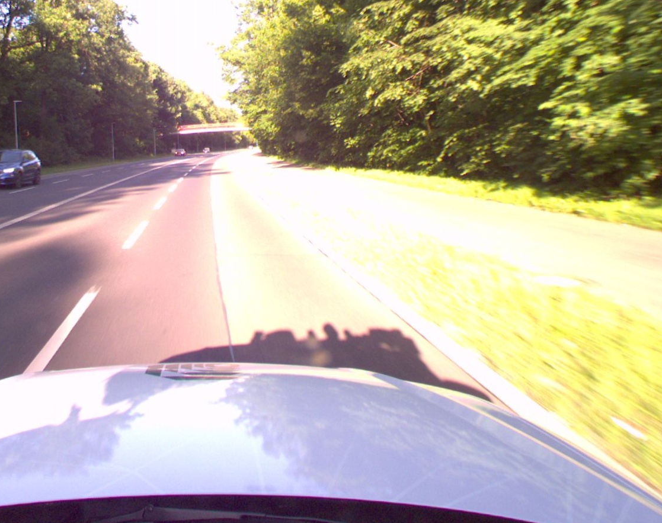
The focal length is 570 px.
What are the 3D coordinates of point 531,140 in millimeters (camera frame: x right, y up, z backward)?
(4747, 3031, -15613)

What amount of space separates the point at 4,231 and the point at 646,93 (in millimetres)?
11705

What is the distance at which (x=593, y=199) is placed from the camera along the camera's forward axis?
507 inches

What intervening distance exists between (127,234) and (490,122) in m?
12.1

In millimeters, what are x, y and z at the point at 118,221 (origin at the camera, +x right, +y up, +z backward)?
(-4379, 704, -11310)

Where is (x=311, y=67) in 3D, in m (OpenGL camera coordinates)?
(-0.97, 9.23, -27.63)

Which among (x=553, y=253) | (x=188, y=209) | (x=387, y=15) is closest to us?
(x=553, y=253)

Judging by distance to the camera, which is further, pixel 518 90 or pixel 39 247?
pixel 518 90

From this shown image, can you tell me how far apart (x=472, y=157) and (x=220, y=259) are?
39.4ft

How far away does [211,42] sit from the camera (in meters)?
56.2

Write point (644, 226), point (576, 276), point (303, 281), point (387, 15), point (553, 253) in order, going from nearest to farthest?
1. point (303, 281)
2. point (576, 276)
3. point (553, 253)
4. point (644, 226)
5. point (387, 15)

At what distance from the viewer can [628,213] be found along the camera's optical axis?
36.8ft

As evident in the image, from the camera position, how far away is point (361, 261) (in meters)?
7.96

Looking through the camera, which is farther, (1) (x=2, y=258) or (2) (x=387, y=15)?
(2) (x=387, y=15)

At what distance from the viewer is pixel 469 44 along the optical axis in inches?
553

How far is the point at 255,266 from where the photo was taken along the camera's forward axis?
743 cm

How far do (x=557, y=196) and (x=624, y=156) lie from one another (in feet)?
4.59

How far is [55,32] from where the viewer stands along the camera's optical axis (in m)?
39.2

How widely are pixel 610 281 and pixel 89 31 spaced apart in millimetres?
51651

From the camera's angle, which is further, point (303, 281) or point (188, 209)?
point (188, 209)

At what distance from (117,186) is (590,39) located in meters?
16.8

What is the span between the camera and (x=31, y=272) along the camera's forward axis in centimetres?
665

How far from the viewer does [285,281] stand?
6783mm
